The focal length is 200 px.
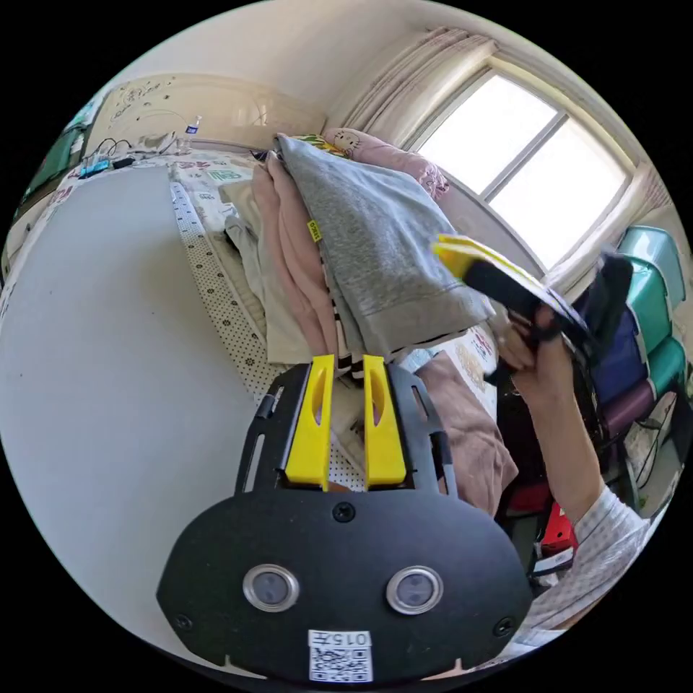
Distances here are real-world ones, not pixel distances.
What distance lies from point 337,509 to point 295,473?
21 mm

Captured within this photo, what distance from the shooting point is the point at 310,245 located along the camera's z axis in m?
0.23

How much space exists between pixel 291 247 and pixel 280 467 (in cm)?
25.6

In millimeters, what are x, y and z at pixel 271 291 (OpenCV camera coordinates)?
(-112, -88, 271)

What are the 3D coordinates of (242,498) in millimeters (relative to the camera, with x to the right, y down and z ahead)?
(-32, 44, 47)

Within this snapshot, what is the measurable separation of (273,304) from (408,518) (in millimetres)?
281

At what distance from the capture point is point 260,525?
40 mm

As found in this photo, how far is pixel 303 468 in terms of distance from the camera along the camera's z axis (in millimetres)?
63

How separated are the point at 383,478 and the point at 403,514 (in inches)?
0.66

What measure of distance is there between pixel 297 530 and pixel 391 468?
1.44 inches

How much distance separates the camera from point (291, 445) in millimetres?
71

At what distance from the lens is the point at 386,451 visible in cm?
6.8

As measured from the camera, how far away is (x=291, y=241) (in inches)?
9.18

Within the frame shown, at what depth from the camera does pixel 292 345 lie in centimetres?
26.0

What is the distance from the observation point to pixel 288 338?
0.26 meters

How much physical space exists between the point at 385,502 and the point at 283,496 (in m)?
0.03

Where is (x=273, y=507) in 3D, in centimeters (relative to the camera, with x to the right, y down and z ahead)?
(-2.1, 4.4, 4.5)

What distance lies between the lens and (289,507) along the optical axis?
46 mm
